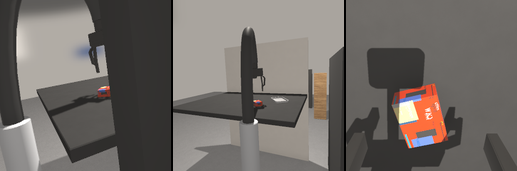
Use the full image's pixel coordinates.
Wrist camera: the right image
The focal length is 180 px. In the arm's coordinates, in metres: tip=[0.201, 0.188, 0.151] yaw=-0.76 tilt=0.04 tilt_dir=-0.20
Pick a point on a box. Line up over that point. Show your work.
Box: pixel (420, 116)
Going straight down, the gripper lands at: (422, 84)
Error right in the picture ≈ -0.003 m
Error up in the picture ≈ -0.025 m
Picture right, in the arm's axes = (cos(yaw), sin(yaw)) = (cos(-0.76), sin(-0.76)) = (0.725, -0.689)
Picture up, in the arm's axes = (-sin(yaw), cos(yaw)) = (0.689, 0.725)
Move = error right × picture right + error up × picture up = -0.003 × (0.725, -0.689) + (-0.025) × (0.689, 0.725) = (-0.019, -0.016) m
Target = tip + move = (0.201, 0.188) + (-0.019, -0.016) = (0.182, 0.172) m
Length of the move = √((-0.019)² + (-0.016)²) = 0.025 m
Already lined up (within 0.02 m)? 0.025 ≥ 0.02, so no
